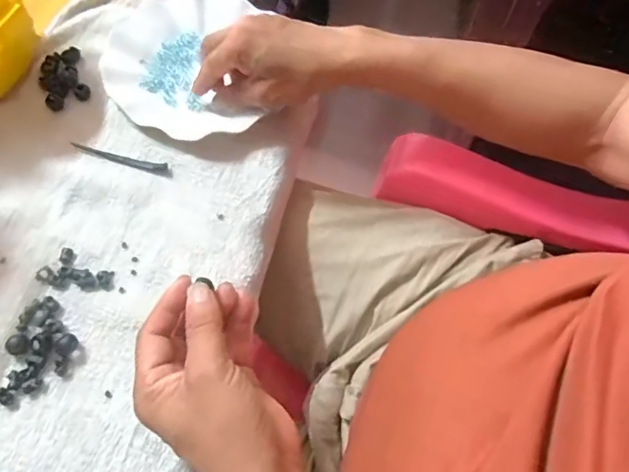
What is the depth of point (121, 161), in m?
0.458
